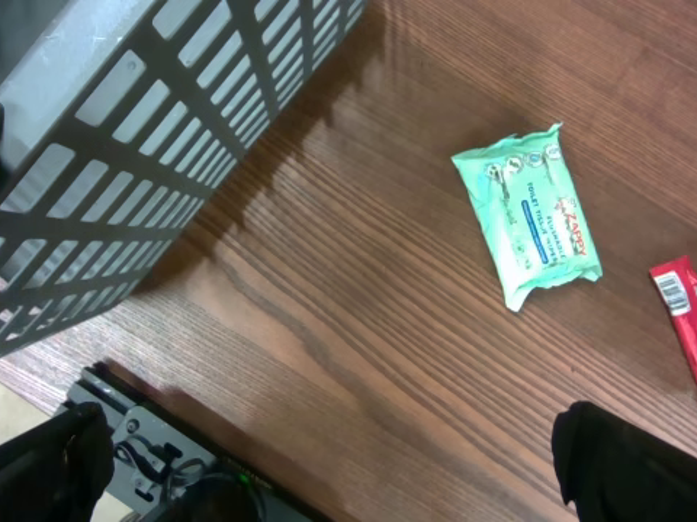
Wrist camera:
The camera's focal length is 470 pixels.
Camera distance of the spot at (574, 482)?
Approximately 97 millimeters.
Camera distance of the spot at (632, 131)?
Approximately 378 millimeters.
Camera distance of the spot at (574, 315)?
Approximately 374 millimeters.
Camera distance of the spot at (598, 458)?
Approximately 86 millimeters.
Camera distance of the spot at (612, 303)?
Approximately 374 millimeters.
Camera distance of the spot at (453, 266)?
Approximately 376 millimeters.
